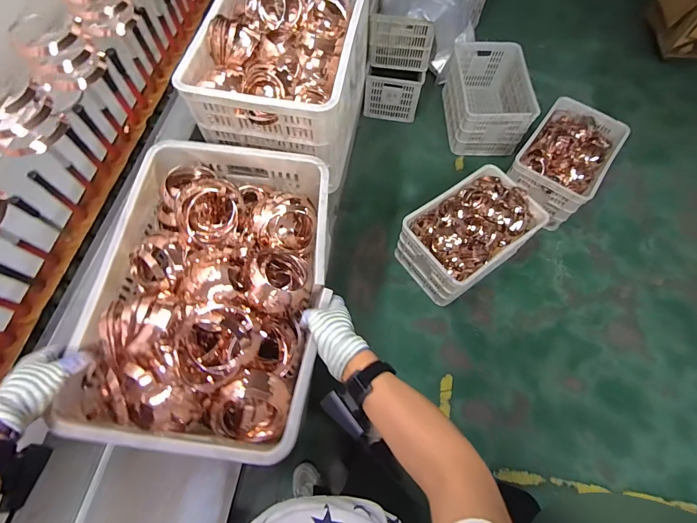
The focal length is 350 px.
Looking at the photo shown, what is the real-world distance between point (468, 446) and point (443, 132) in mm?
1939

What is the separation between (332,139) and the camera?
837 mm

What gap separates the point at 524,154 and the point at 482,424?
4.085ft

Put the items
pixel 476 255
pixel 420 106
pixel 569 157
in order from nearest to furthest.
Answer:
pixel 476 255, pixel 569 157, pixel 420 106

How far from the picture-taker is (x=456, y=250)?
139.1cm

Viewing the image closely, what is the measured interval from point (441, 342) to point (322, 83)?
1.132m

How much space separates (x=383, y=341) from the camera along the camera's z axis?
1.493 metres

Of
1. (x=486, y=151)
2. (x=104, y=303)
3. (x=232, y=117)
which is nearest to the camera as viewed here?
(x=104, y=303)

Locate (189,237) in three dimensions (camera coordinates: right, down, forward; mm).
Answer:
(-292, -43, 650)

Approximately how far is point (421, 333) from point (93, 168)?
127.7 cm

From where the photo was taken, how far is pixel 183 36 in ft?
3.252

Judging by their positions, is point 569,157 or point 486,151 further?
point 486,151

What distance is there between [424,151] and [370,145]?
1.002 feet

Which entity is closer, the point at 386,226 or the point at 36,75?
the point at 36,75

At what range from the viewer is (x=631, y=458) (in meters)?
1.315

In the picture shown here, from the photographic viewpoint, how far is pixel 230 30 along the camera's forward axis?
79.9cm

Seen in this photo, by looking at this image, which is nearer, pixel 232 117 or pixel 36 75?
pixel 36 75

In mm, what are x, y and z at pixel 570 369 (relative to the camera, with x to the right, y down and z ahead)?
(940, 456, 1499)

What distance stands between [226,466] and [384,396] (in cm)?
49.9

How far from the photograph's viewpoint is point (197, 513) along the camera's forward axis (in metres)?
0.716

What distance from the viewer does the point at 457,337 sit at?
1.543 meters

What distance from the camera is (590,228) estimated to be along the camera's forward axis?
1.710 m

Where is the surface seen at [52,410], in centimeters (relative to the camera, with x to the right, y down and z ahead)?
(-43.4, 21.9, 52.0)
